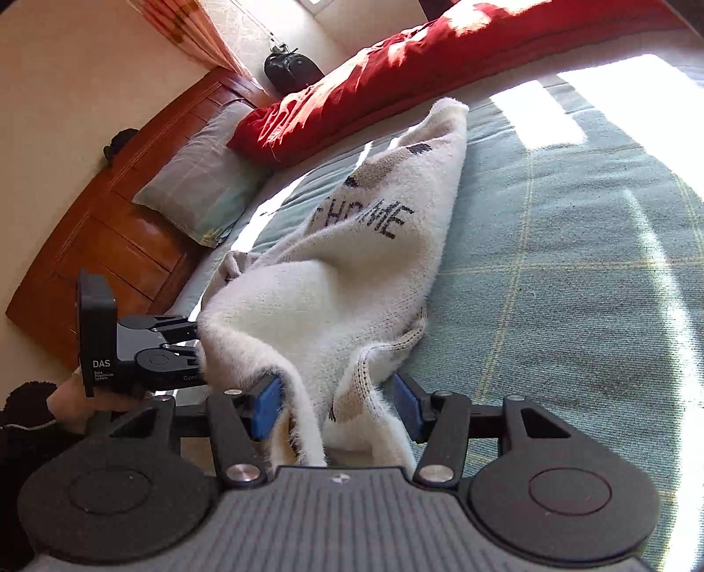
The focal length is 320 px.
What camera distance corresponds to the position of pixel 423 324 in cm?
26.2

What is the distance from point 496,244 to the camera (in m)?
0.264

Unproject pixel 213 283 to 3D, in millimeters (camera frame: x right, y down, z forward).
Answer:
(-218, -31, 530)

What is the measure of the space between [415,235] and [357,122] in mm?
640

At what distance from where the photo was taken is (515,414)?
76 millimetres

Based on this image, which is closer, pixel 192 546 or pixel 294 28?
pixel 192 546

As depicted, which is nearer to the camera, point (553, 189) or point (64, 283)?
point (553, 189)

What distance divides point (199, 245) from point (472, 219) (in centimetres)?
108.5

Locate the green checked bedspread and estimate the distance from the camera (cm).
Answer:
[572, 264], 19.7 cm

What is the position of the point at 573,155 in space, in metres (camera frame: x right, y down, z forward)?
(0.239, -0.150, 0.248)

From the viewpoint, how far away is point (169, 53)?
1086 millimetres

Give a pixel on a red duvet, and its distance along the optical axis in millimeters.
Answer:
(396,75), 607 millimeters

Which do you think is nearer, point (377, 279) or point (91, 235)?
point (377, 279)

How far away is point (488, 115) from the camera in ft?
1.331

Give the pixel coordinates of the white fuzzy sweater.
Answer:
(352, 273)

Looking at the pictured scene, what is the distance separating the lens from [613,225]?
18.3cm

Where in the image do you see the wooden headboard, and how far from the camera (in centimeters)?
(110, 211), 94.6 centimeters

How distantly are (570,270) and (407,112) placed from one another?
59.1 cm

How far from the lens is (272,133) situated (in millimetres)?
1020

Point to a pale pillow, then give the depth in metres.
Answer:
(203, 176), 1.042 metres

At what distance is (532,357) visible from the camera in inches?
7.37

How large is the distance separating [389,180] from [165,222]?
41.68 inches
